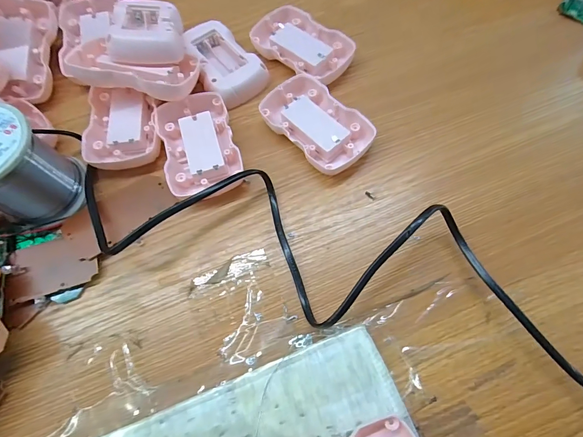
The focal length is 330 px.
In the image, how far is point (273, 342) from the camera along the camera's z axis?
21.1cm

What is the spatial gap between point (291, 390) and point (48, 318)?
17.0 cm

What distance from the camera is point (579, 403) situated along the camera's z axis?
18.2cm

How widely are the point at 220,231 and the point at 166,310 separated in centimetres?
6.3

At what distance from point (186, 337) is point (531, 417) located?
8.32 inches

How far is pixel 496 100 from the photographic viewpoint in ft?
0.89

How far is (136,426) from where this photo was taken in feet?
0.65

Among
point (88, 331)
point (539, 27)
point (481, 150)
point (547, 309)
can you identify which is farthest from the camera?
point (539, 27)

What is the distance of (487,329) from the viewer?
203mm

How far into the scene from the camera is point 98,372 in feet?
0.71

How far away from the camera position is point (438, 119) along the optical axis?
26.6cm

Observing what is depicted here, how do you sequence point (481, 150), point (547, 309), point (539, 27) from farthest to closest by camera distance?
point (539, 27) → point (481, 150) → point (547, 309)

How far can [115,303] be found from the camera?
0.23 meters

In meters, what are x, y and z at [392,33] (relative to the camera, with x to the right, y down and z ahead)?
(0.097, -0.177, 0.312)

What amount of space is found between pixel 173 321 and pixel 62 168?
141 mm

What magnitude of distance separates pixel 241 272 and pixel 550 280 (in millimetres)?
208

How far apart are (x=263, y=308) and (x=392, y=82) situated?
0.22m

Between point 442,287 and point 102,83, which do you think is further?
point 102,83

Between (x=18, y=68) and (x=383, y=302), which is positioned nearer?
(x=383, y=302)

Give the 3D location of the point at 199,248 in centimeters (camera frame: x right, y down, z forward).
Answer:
(-6.4, 2.1, 24.2)

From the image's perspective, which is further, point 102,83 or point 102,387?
point 102,83

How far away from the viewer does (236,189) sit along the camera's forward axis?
257 millimetres

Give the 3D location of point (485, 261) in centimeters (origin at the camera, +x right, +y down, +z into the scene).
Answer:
(13.3, 2.9, 21.8)
